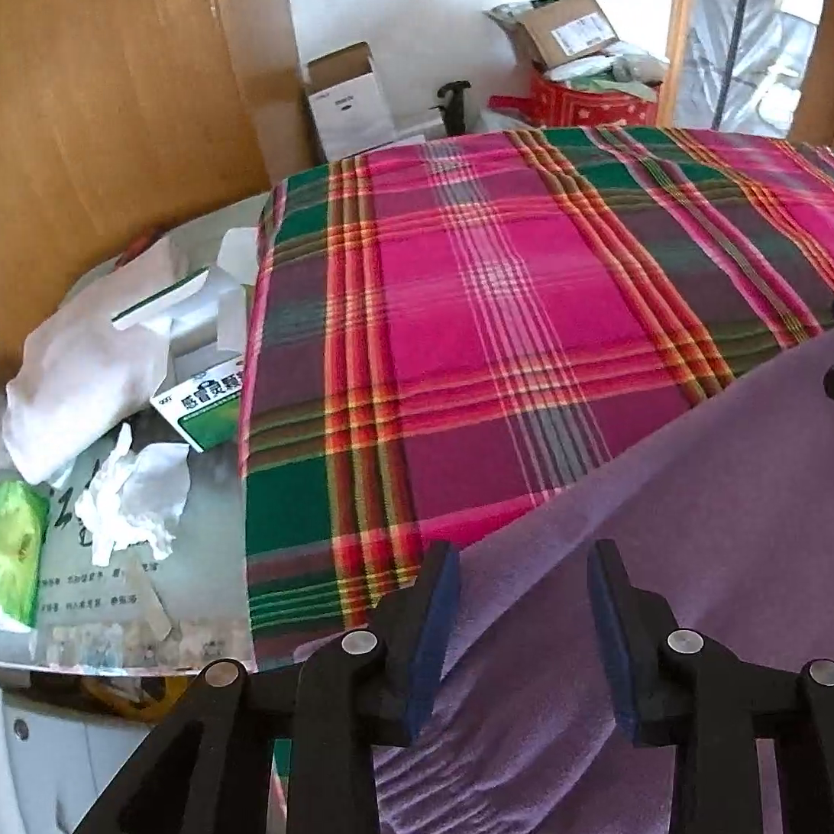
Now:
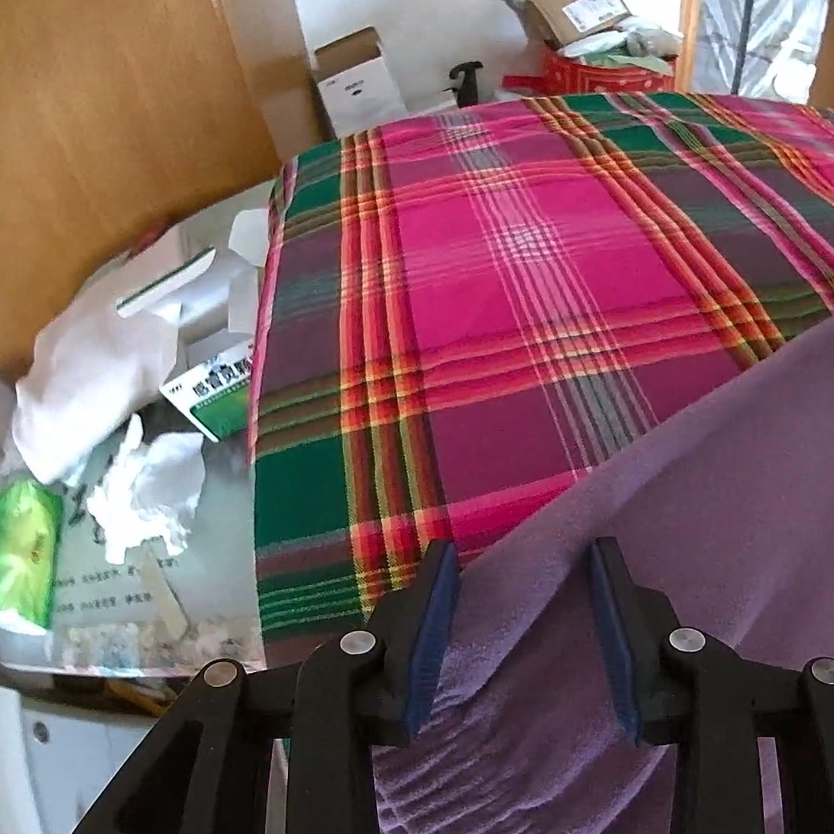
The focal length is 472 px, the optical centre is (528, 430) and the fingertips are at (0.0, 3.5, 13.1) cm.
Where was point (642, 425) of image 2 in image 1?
[595, 455]
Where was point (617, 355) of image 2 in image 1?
[575, 390]
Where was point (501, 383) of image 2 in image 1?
[469, 413]
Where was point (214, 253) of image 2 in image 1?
[206, 274]
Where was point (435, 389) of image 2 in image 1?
[410, 416]
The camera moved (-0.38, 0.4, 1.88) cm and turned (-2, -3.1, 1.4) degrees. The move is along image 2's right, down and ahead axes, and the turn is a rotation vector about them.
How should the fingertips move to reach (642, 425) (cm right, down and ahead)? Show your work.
In image 1: (595, 455)
Lens distortion: too large to triangulate
Estimated depth ≈ 15.1 cm
Right of the camera = (x - centre x) · depth / focal length = (642 - 528) · 15.1 / 472 = 3.6 cm
Down from the camera = (y - centre y) · depth / focal length = (425 - 430) · 15.1 / 472 = -0.2 cm
From the fingertips = (right, down, depth) - fingertips = (3.6, -0.2, 15.1) - (0.0, 3.5, 13.1) = (3.6, -3.7, 2.0) cm
Between the fingers? no
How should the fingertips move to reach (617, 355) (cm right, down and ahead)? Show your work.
In image 1: (575, 390)
Lens distortion: too large to triangulate
Estimated depth ≈ 16.6 cm
Right of the camera = (x - centre x) · depth / focal length = (617 - 528) · 16.6 / 472 = 3.1 cm
Down from the camera = (y - centre y) · depth / focal length = (355 - 430) · 16.6 / 472 = -2.6 cm
From the fingertips = (right, down, depth) - fingertips = (3.1, -2.6, 16.6) - (0.0, 3.5, 13.1) = (3.1, -6.1, 3.5) cm
Between the fingers? no
